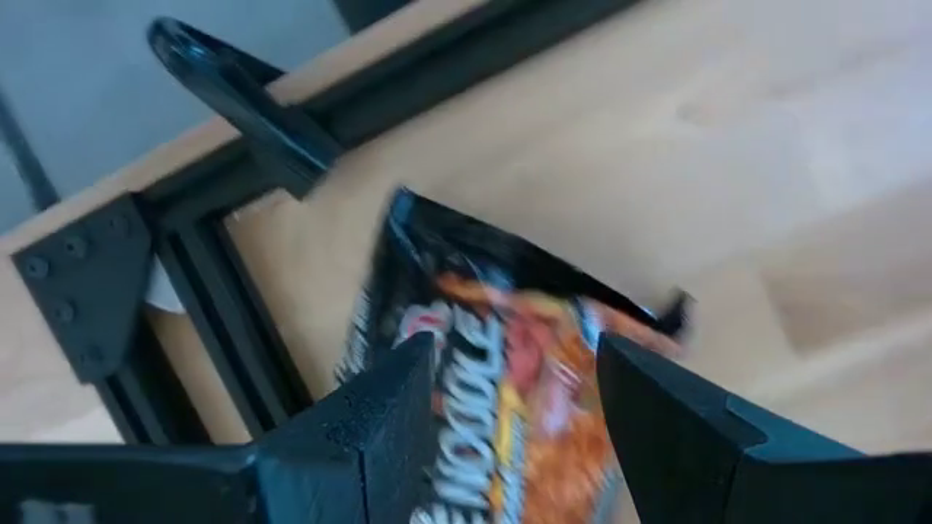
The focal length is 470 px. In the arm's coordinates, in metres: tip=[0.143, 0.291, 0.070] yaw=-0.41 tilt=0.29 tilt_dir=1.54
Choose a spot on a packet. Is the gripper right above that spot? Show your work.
Packet: pixel (508, 342)
Spot straight below the gripper: (516, 315)
Error right in the picture: about -0.003 m
Error up in the picture: about -0.009 m
Picture right, in the arm's axes = (cos(yaw), sin(yaw)) = (cos(-0.41), sin(-0.41)) = (0.917, -0.399)
Picture up, in the arm's axes = (-sin(yaw), cos(yaw)) = (0.399, 0.917)
Move = error right * picture right + error up * picture up = -0.003 * (0.917, -0.399) + (-0.009) * (0.399, 0.917) = (-0.006, -0.007) m
New position = tip + move = (0.143, 0.291) + (-0.006, -0.007) = (0.137, 0.284) m
Distance to move = sqrt((-0.006)^2 + (-0.007)^2) = 0.009 m
Lined up (within 0.02 m)? 0.009 < 0.02, so yes
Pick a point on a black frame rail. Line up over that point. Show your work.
Black frame rail: pixel (393, 105)
Spot straight below the gripper: (516, 315)
Error right in the picture: about -0.045 m
Error up in the picture: about 0.073 m
Picture right, in the arm's axes = (cos(yaw), sin(yaw)) = (cos(-0.41), sin(-0.41)) = (0.917, -0.399)
Picture up, in the arm's axes = (-sin(yaw), cos(yaw)) = (0.399, 0.917)
Move = error right * picture right + error up * picture up = -0.045 * (0.917, -0.399) + 0.073 * (0.399, 0.917) = (-0.012, 0.085) m
New position = tip + move = (0.143, 0.291) + (-0.012, 0.085) = (0.131, 0.376) m
Distance to move = sqrt((-0.012)^2 + 0.085^2) = 0.086 m
Lined up already (within 0.02 m)? 0.086 >= 0.02, so no
